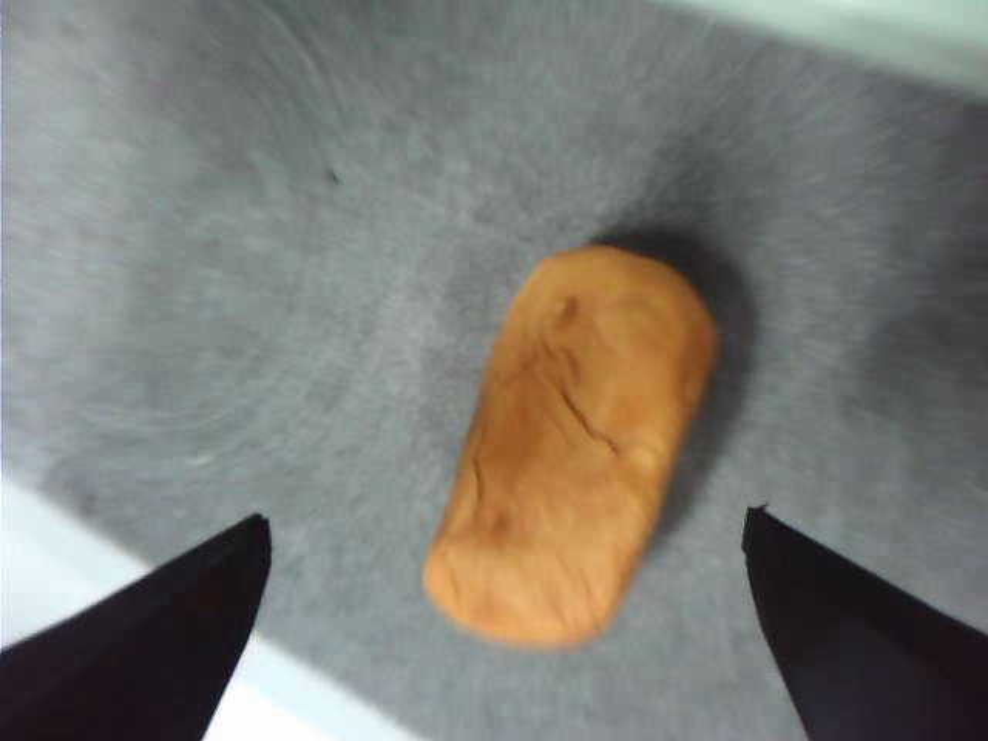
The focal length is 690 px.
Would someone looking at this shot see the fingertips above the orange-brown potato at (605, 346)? No.
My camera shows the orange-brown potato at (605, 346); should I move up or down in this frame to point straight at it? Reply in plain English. In the camera picture, the vertical way to aim at the orange-brown potato is up.
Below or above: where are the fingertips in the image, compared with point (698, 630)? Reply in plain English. In the image, the fingertips are above point (698, 630).
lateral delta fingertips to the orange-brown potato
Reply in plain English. The lateral offset of the orange-brown potato from the gripper fingertips is 0.8 in to the right.
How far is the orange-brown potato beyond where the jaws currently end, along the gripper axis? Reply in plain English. The gripper's remaining advance to be level with the orange-brown potato is 1.1 in.
